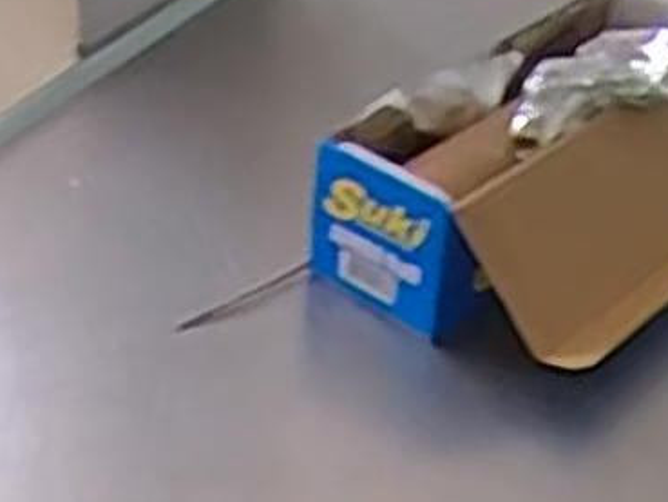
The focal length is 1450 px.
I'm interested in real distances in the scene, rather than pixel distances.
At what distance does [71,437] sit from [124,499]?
0.056 metres

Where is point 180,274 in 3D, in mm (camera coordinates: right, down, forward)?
(-103, 16, 964)

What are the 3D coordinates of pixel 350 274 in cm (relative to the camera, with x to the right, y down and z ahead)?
(1.1, 1.6, 95.3)

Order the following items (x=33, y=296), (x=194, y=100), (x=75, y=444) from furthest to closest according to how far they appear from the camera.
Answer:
1. (x=194, y=100)
2. (x=33, y=296)
3. (x=75, y=444)

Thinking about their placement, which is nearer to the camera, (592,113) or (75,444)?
(75,444)

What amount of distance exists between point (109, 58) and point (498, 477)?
519 millimetres

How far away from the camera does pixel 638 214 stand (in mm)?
949

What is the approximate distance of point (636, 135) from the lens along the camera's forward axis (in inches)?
37.76

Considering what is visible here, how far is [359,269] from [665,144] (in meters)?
0.217

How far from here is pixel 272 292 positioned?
95.7 centimetres

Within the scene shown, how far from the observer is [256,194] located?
5.037 feet

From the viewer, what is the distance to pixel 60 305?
0.909 m

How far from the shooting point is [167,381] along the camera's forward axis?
2.905 ft

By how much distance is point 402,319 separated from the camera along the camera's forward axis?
928 millimetres

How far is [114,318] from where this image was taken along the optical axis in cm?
91.3

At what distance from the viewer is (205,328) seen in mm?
931

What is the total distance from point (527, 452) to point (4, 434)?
339 millimetres

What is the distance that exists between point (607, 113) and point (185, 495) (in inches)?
15.20

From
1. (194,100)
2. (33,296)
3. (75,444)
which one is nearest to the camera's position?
(75,444)

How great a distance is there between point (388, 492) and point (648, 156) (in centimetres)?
28.7

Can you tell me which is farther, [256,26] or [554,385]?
[256,26]

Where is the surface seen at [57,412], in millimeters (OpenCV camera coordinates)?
(-162, 94, 837)

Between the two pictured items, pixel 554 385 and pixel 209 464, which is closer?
pixel 209 464
